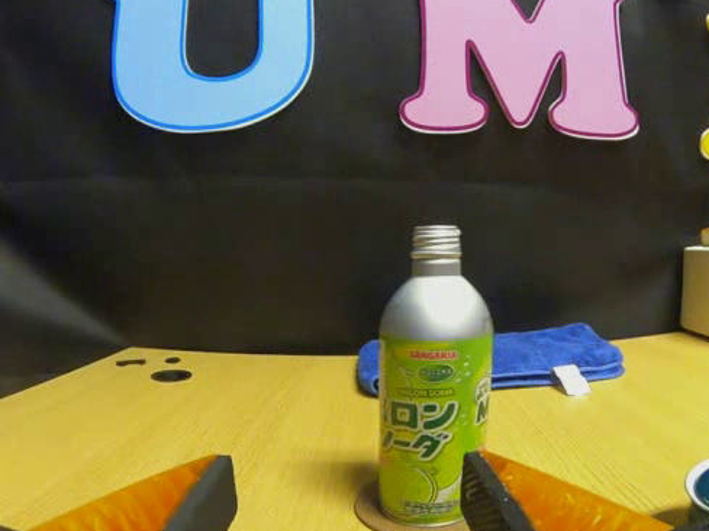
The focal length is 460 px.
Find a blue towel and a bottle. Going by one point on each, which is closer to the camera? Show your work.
Blue towel: at (538, 350), depth: about 57.3 cm
Bottle: at (435, 324), depth: about 23.6 cm
Comparison: 23.6 < 57.3
Closer to the camera: bottle
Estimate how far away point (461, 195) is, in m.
0.606
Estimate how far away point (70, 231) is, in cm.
61.3
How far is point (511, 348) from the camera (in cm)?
59.6
